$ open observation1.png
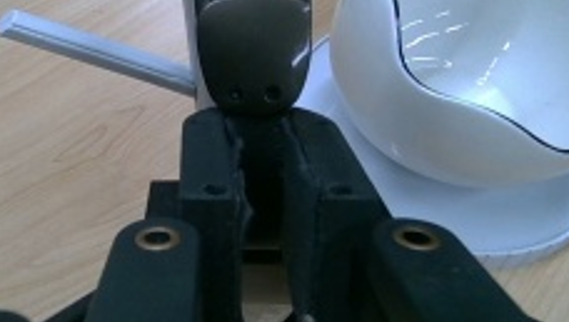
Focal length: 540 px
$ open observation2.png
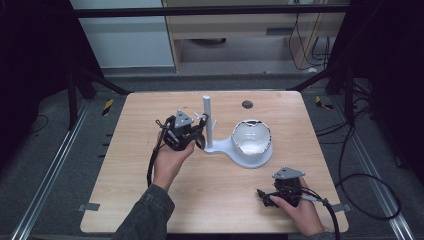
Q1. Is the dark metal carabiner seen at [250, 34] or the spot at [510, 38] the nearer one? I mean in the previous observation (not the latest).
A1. The dark metal carabiner seen at [250, 34] is in front.

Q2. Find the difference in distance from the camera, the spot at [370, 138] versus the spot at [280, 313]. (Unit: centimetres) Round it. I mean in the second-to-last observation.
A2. Depth difference is 16 centimetres.

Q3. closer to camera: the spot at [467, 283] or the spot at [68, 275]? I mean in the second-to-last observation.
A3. The spot at [467, 283] is closer to the camera.

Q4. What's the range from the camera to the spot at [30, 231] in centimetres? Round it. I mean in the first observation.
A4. 26 centimetres, roughly.

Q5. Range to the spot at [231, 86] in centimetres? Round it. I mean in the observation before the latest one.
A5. The camera is 11 centimetres from the spot at [231, 86].

